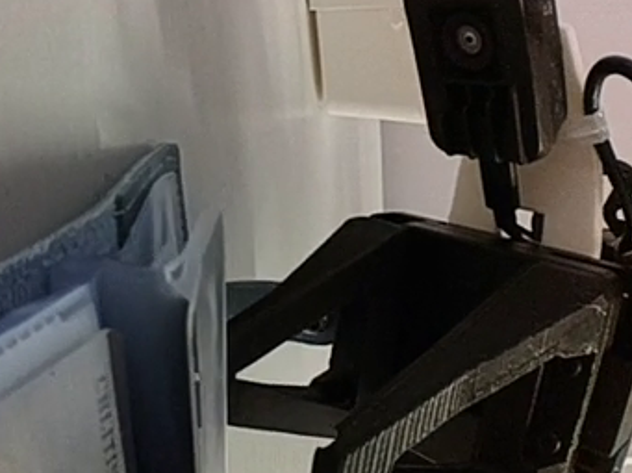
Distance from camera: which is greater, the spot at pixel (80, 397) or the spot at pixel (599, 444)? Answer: The spot at pixel (599, 444) is the farther one.
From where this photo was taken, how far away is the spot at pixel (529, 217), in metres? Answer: Its depth is about 0.187 meters.
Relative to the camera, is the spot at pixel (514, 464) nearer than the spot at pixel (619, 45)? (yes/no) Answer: yes
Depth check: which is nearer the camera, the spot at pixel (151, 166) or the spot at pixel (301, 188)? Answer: The spot at pixel (151, 166) is closer to the camera.
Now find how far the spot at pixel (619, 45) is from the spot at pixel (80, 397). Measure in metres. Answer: 0.742 meters
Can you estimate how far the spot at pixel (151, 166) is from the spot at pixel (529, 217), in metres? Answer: Just about 0.114 meters.
